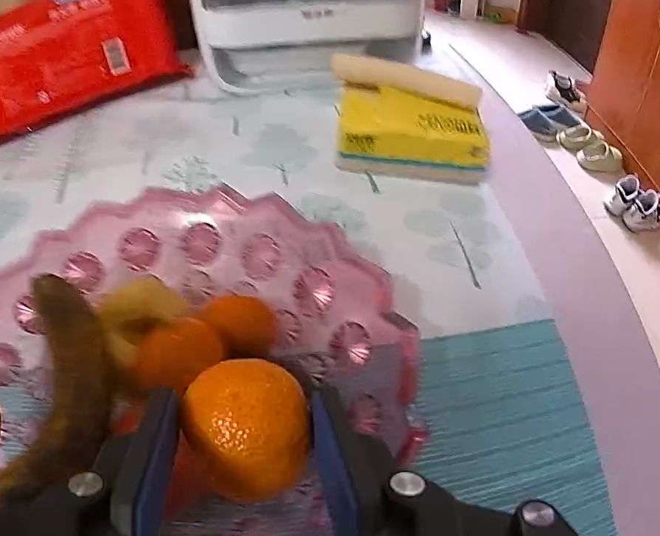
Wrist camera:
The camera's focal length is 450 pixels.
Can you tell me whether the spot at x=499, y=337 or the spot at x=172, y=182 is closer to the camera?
The spot at x=499, y=337.

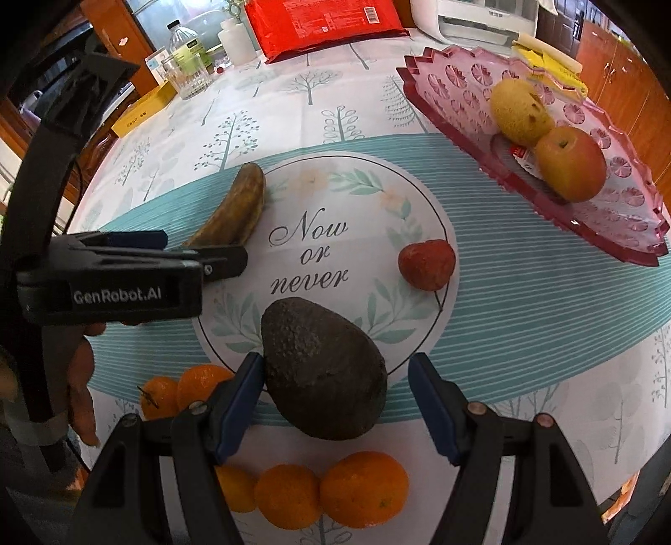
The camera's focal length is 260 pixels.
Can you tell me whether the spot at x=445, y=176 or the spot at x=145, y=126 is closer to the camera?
The spot at x=445, y=176.

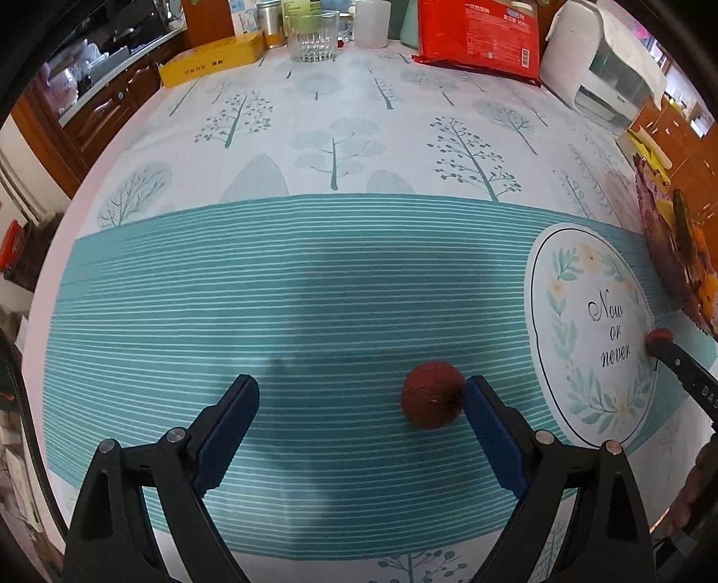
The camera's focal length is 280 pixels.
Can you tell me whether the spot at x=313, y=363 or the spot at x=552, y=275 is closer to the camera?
The spot at x=313, y=363.

